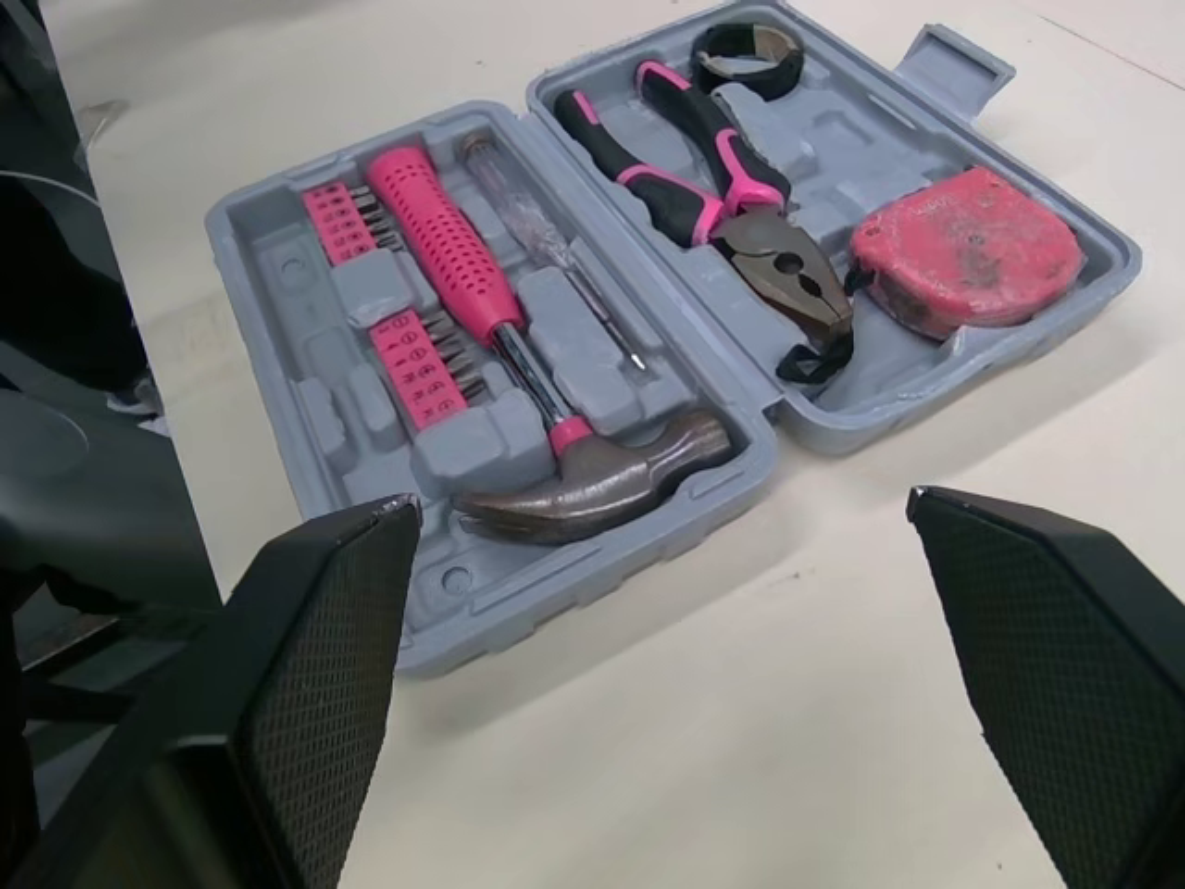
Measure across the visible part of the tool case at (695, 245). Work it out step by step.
Actual size ≈ 27.1 cm
Edge pixels: (285, 466), (1011, 76)
Apparent size = √((1011 − 285)² + (466 − 76)²) = 824 px
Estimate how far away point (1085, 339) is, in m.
0.228
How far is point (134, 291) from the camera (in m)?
0.274
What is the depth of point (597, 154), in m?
0.274
